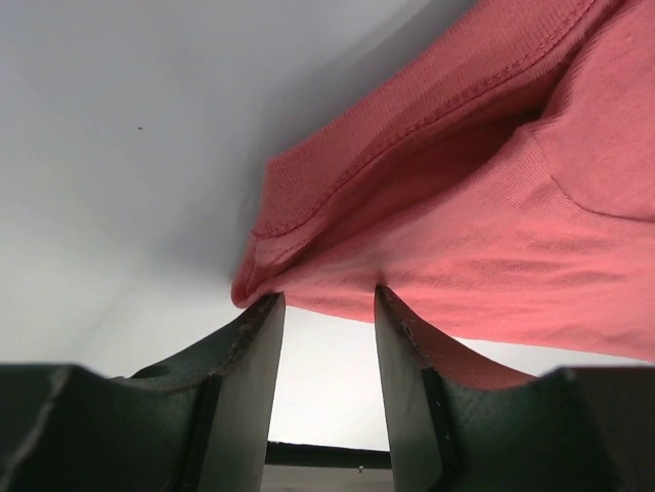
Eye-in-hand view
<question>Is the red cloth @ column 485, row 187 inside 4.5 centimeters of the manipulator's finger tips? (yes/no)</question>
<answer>no</answer>
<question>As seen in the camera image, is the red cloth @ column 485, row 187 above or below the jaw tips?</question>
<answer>above</answer>
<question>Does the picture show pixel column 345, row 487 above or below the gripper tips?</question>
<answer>below</answer>
